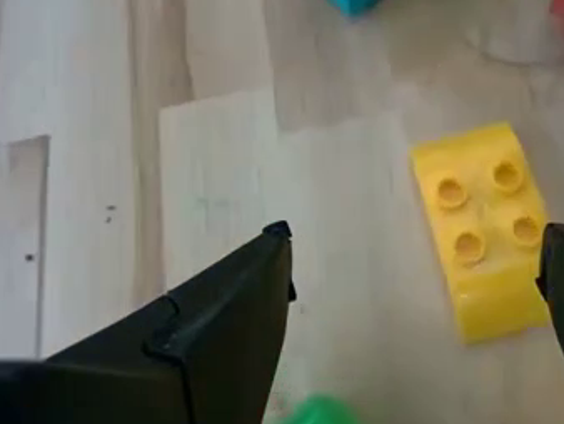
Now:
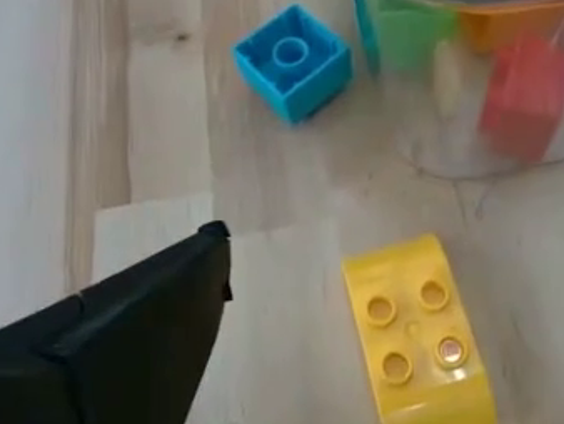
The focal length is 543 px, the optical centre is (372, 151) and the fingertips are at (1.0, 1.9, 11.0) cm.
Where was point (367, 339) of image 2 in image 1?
[437, 221]
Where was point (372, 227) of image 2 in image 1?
[438, 117]
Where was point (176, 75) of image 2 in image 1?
out of view
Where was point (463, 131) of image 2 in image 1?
[534, 13]
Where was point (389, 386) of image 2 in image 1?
[462, 265]
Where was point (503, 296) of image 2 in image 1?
out of view
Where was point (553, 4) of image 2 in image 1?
out of view
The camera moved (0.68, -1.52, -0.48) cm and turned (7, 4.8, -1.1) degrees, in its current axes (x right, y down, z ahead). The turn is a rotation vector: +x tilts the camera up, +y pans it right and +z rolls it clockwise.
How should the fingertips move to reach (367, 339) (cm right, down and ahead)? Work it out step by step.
Match in image 1: (437, 221)
Lens distortion: small
Without the rotation = (437, 221) rotated by (-7, -4.8, 1.1) degrees = (390, 290)
Disparity in y = 290 - 339 = -49 px
Pixels from centre = 290 - 151 = 139 px
Depth = (focal length * move down - pixels from centre * move ahead) / disparity = (543 * (-1.52) - 139 * (-0.48)) / (-49) = (-825.36 - (-66.72)) / (-49) = -758.64 / (-49) = 15.5 cm
Right of the camera = (x - centre x) * depth / focal length = (367 - 372) * 15.5 / 543 = -0.1 cm
Down from the camera = (y - centre y) * depth / focal length = (339 - 151) * 15.5 / 543 = 5.4 cm
Offset = (right, down, depth) - fingertips = (-0.1, 5.4, 15.5) - (1.0, 1.9, 11.0) = (-1.1, 3.5, 4.5) cm
Between the fingers? no
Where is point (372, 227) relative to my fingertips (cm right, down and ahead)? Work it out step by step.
Match in image 1: (438, 117)
Lens distortion: small
Without the rotation = (438, 117) rotated by (-7, -4.8, 1.1) degrees = (392, 184)
Disparity in y = 184 - 227 = -43 px
Pixels from centre = 184 - 151 = 33 px
Depth = (focal length * move down - pixels from centre * move ahead) / disparity = (543 * (-1.52) - 33 * (-0.48)) / (-43) = (-825.36 - (-15.84)) / (-43) = -809.52 / (-43) = 18.8 cm
Right of the camera = (x - centre x) * depth / focal length = (372 - 372) * 18.8 / 543 = 0.0 cm
Down from the camera = (y - centre y) * depth / focal length = (227 - 151) * 18.8 / 543 = 2.6 cm
Offset = (right, down, depth) - fingertips = (0.0, 2.6, 18.8) - (1.0, 1.9, 11.0) = (-1.0, 0.7, 7.8) cm
Between the fingers? no
